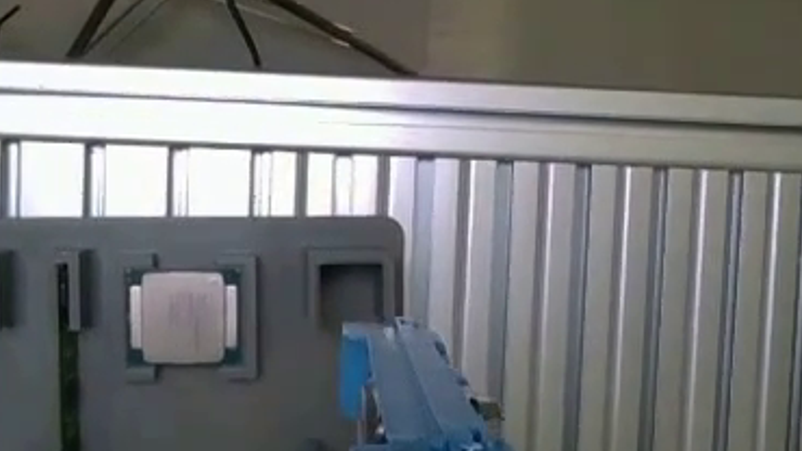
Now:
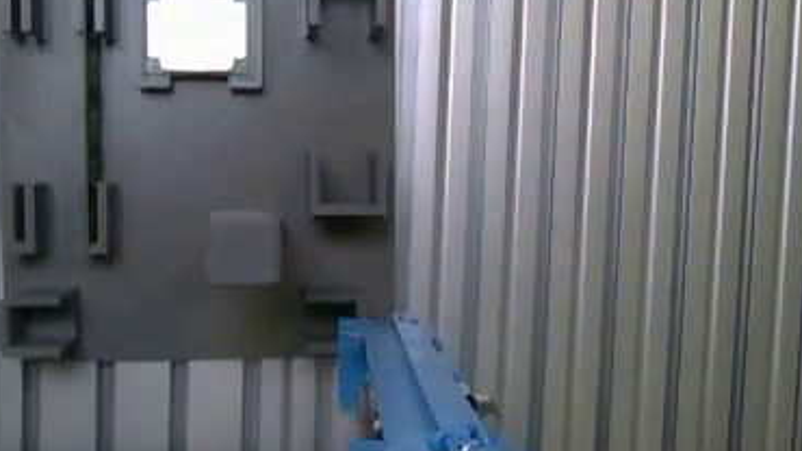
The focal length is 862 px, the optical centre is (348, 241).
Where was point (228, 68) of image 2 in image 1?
[219, 358]
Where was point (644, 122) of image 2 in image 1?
[675, 386]
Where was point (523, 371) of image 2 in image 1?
out of view
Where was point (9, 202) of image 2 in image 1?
out of view
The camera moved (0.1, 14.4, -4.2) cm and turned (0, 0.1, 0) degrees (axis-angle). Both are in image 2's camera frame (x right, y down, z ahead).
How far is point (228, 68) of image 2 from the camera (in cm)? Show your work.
Same point in image 1: (219, 358)
Lens distortion: small
With the camera's turn undone = (219, 358) rotated by (0, -0.1, 0) degrees = (217, 358)
Shift in y = 358 − 68 = 290 px
Pixels from centre = 358 − 241 = 117 px
Depth = (focal length × move down − pixels from centre × move ahead) / shift = (862 × 14.4 − 117 × (-4.2)) / 290 = (12412.8 − (-491.4)) / 290 = 12904.2 / 290 = 44.5 cm
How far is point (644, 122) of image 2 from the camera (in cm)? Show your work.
Same point in image 1: (675, 386)
Lens distortion: small
With the camera's turn undone = (675, 386) rotated by (0, -0.1, 0) degrees = (673, 386)
Shift in y = 386 − 122 = 264 px
Pixels from centre = 386 − 241 = 145 px
Depth = (focal length × move down − pixels from centre × move ahead) / shift = (862 × 14.4 − 145 × (-4.2)) / 264 = (12412.8 − (-609)) / 264 = 13021.8 / 264 = 49.3 cm
